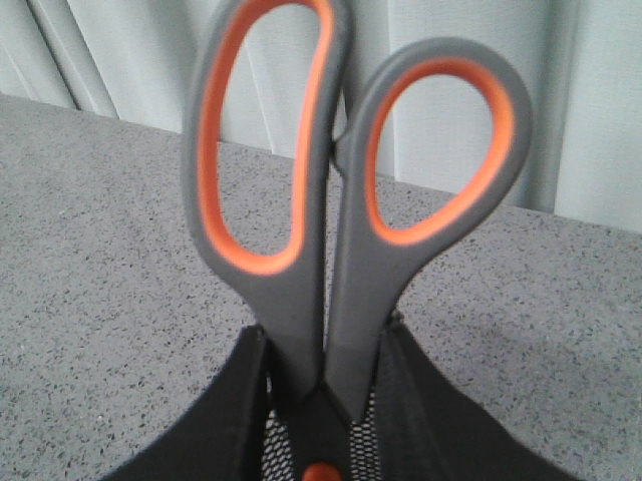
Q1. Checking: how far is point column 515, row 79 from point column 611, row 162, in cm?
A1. 22.8 centimetres.

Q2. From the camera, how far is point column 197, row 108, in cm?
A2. 11.5 centimetres.

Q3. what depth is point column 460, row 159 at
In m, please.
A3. 0.358 metres.

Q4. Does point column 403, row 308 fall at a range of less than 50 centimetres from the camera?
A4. Yes.

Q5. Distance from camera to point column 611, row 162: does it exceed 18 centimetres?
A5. Yes.

